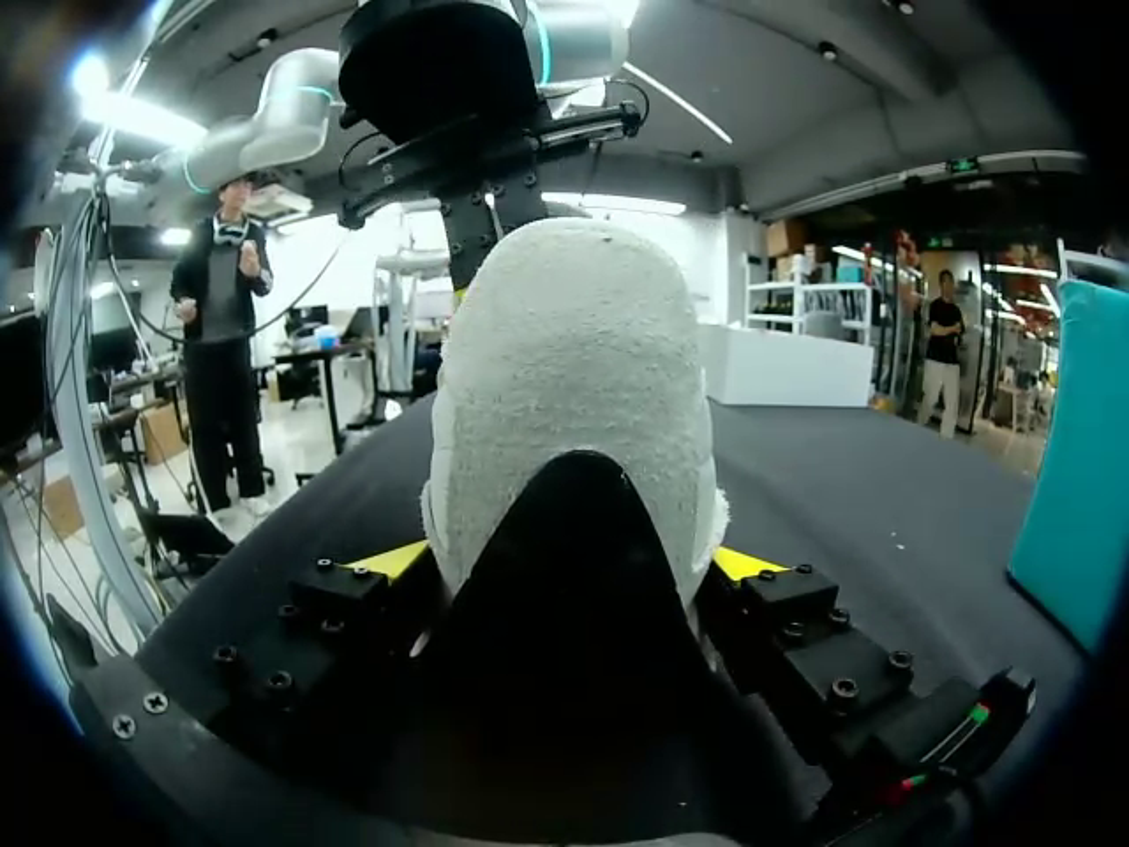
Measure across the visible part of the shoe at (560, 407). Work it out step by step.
Actual span ≈ 5.9 cm
Opposite edges: (435, 402), (710, 414)
Apparent span = sqrt((710 - 435)^2 + (414 - 402)^2) = 275 px
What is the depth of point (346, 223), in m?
0.143
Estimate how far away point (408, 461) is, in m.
0.257
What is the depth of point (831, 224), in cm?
356.6
